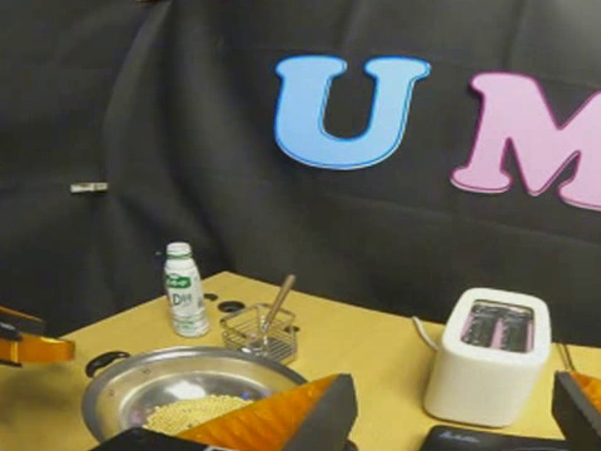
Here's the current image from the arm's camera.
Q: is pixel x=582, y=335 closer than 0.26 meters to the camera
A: nope
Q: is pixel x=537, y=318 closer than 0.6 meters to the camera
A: yep
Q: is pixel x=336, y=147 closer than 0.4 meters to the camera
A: nope
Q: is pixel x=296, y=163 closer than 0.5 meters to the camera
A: nope
